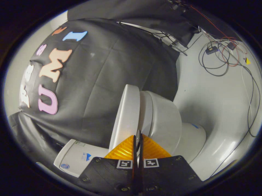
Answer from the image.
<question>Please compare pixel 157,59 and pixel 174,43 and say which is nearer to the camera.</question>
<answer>Pixel 157,59</answer>
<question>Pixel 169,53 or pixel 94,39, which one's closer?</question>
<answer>Pixel 94,39</answer>
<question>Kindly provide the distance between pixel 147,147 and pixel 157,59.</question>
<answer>0.763 metres</answer>
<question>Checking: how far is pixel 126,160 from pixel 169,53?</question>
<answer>0.988 metres</answer>
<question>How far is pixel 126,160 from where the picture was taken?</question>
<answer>0.065 metres</answer>
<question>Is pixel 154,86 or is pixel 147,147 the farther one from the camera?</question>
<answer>Pixel 154,86</answer>
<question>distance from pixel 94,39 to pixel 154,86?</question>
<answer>0.728 metres</answer>
